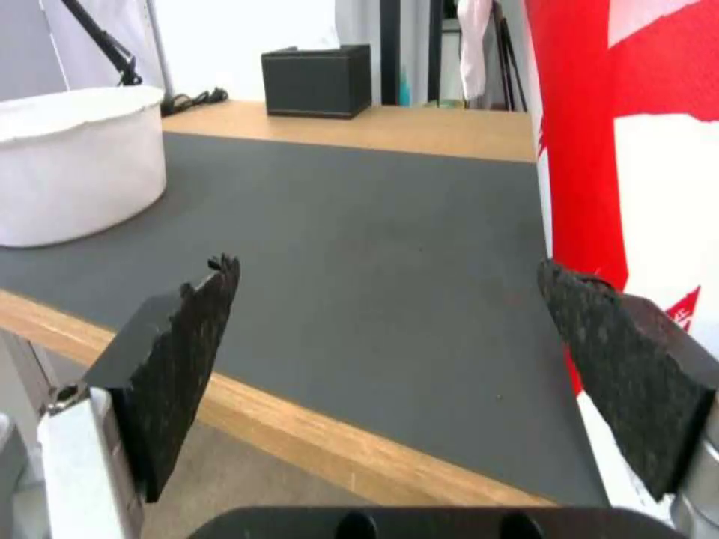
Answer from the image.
**Which object lies further away from the lens, the spot at (493, 179) or the spot at (437, 334)?**
spot at (493, 179)

**the spot at (601, 499) or the spot at (598, 65) nearer to camera**
spot at (598, 65)

**Along the viewing direction, how far away is the spot at (329, 450) (centimeters)? Just the number.**
21.8

**Let me know the depth of the spot at (402, 65). (Unit: centimeters) Just the number.**
106.4

**how far the spot at (601, 499) from the spot at (212, 102)
(Unit: centimeters) Just the number.**
100.9

